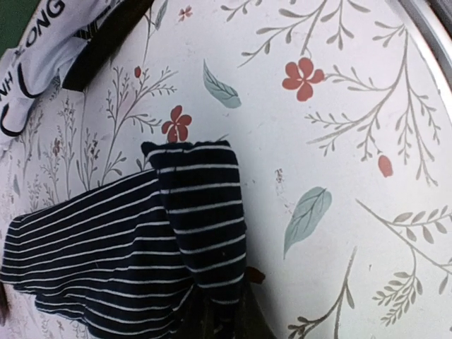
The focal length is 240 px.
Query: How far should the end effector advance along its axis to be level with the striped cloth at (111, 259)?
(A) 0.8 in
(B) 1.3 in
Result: A
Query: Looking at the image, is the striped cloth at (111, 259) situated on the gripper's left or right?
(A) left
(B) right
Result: A
